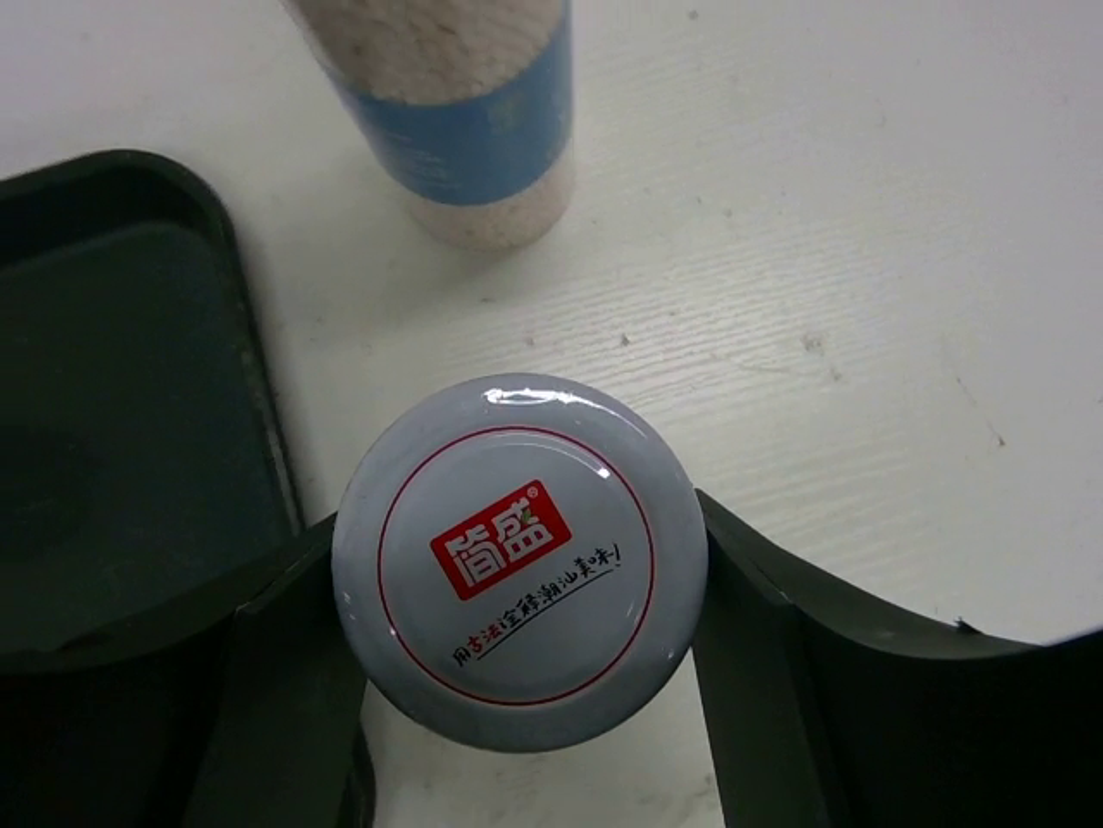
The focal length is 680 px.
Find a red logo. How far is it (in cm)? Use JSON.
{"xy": [504, 539], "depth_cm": 10.3}
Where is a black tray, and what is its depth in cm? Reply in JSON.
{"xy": [150, 508], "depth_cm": 22.3}
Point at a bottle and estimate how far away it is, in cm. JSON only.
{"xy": [454, 87], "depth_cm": 13.3}
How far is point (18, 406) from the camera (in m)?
0.228
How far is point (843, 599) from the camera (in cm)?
8.5
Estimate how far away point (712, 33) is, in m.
0.231
